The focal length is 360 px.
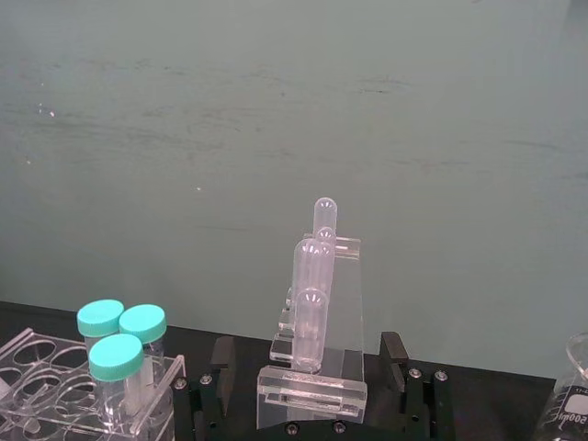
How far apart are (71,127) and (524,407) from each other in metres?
0.903

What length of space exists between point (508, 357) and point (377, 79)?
0.702m

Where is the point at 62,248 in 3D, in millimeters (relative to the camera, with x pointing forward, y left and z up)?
(890, 570, -67)

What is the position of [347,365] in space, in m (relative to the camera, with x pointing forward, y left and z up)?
(0.165, -0.025, -0.066)

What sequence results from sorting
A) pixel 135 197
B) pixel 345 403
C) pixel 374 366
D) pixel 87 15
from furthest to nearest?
pixel 135 197
pixel 87 15
pixel 374 366
pixel 345 403

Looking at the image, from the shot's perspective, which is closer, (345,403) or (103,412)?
(345,403)

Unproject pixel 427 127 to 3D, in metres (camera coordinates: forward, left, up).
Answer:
(0.649, -0.243, 0.170)

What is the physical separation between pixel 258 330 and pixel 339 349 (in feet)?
2.545

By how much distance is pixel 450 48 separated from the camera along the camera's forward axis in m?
0.596

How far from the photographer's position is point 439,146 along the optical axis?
2.164 feet

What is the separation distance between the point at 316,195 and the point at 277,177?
86mm

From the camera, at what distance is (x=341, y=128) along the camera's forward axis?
678 millimetres

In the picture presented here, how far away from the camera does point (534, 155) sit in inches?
25.04

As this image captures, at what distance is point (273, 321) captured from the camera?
0.894m

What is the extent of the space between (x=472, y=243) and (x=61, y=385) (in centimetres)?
71.0

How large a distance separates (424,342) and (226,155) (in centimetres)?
62.9

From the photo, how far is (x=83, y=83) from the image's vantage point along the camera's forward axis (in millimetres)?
725

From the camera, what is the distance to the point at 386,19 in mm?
595

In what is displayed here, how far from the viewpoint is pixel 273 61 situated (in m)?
0.650

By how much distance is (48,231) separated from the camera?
876mm

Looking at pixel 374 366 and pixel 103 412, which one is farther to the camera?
pixel 374 366

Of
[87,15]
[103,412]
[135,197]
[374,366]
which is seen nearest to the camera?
[103,412]

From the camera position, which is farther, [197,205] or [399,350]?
[197,205]
